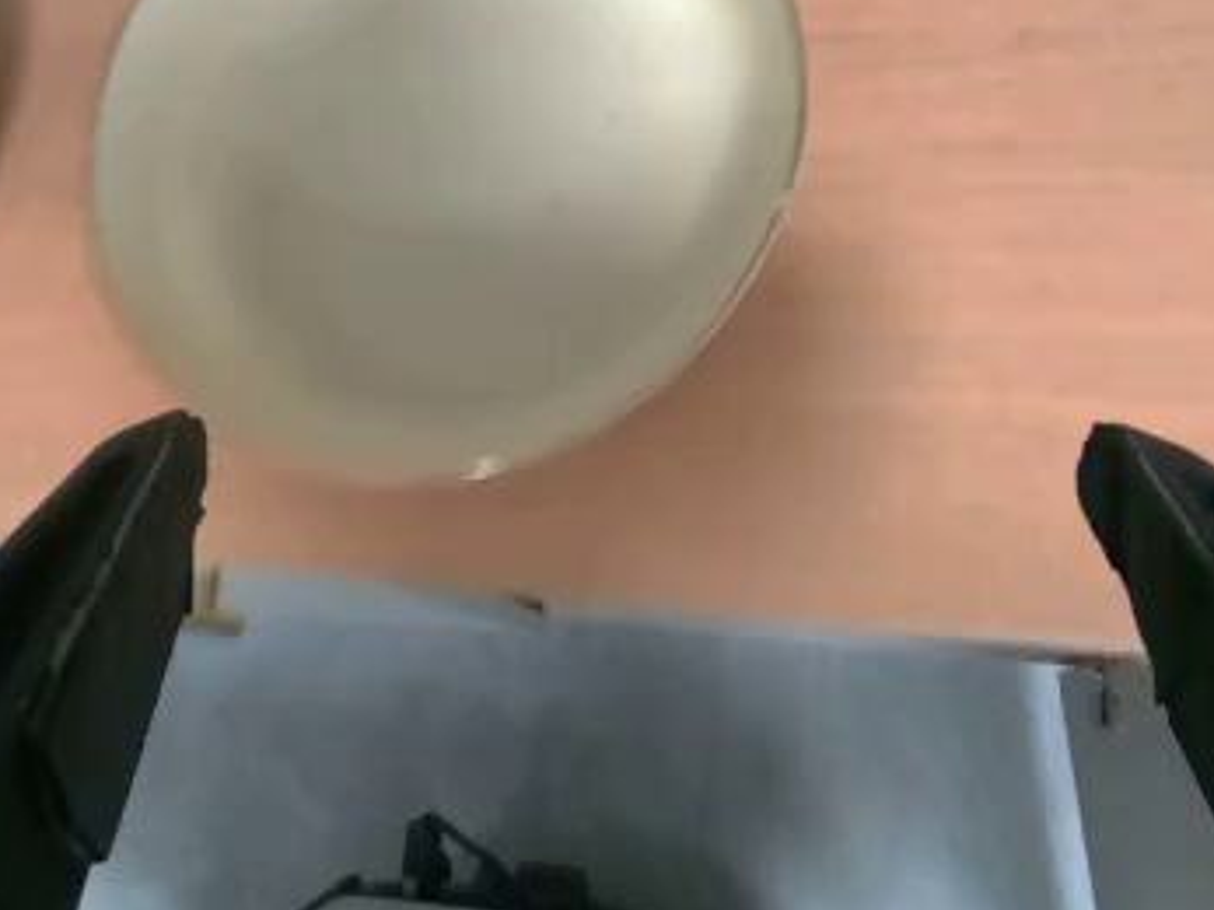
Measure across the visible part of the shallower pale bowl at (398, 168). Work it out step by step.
Real span ≈ 14.6 cm
Endpoints: (96, 168), (795, 168)
Apparent span = 795 - 96 = 699 px
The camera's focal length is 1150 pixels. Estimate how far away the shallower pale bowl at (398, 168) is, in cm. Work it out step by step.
Distance = focal length × real span / apparent span = 1150 × 14.6 / 699 = 24.0 cm
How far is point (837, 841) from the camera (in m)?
0.928
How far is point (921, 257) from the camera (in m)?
0.230
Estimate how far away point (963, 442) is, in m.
0.218
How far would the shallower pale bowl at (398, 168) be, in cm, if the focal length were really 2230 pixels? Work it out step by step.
Distance = focal length × real span / apparent span = 2230 × 14.6 / 699 = 46.6 cm
